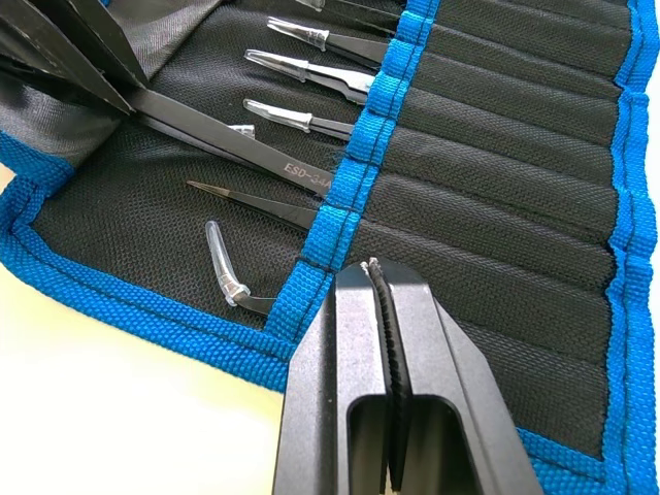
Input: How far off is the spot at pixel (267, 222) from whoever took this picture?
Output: 11.7 centimetres
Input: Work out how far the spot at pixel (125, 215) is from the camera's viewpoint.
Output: 11.7 centimetres
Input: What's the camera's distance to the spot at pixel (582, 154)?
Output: 13.1 centimetres
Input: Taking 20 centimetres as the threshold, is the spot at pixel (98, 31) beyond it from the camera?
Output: no
